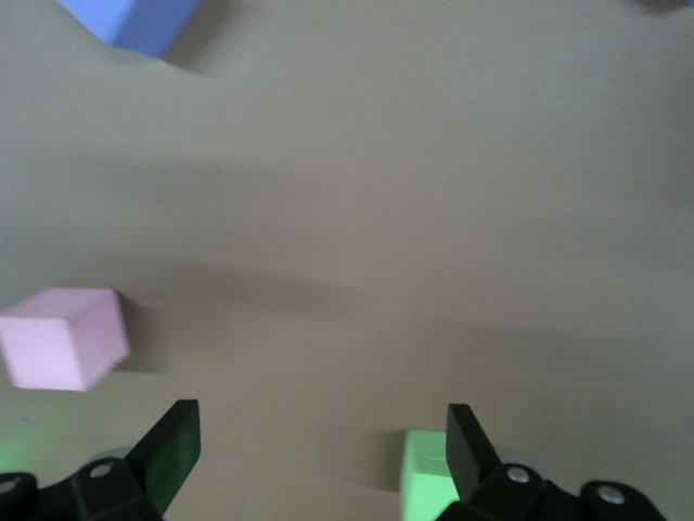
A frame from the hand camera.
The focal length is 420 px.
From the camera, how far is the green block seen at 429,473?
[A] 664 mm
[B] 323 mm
B
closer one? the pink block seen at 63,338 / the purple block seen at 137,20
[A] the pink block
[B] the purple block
B
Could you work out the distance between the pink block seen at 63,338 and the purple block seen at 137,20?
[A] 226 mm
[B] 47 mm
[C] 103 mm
A
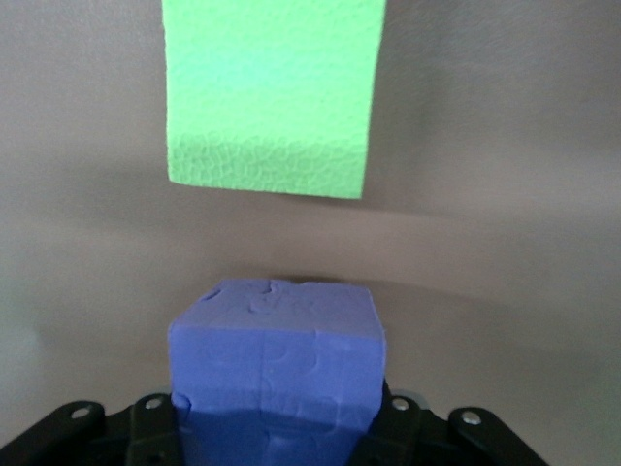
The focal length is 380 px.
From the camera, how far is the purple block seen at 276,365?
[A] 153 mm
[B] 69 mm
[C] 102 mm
C
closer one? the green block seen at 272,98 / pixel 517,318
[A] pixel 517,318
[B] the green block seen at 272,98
B
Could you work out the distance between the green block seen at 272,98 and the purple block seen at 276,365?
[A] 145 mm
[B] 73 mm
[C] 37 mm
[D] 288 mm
B
